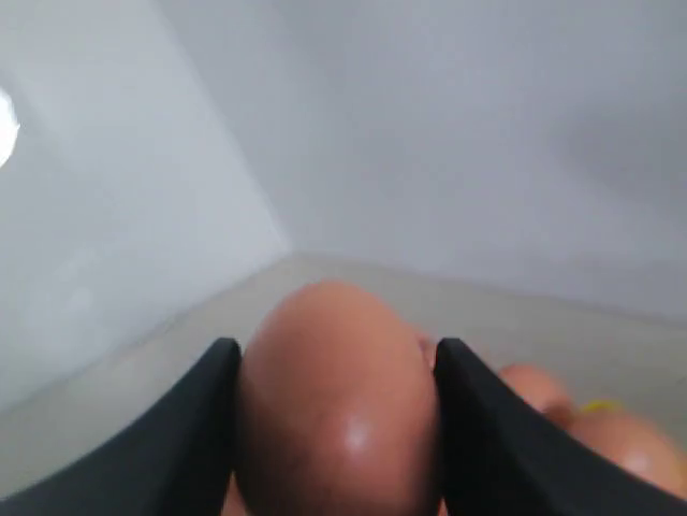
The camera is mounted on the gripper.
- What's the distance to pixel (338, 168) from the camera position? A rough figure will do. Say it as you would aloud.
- sixty-three centimetres
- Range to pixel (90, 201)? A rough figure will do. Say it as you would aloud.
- seventy-six centimetres
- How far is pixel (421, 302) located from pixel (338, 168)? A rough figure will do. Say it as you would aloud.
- twenty centimetres
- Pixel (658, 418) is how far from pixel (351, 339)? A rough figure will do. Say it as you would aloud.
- twenty-five centimetres
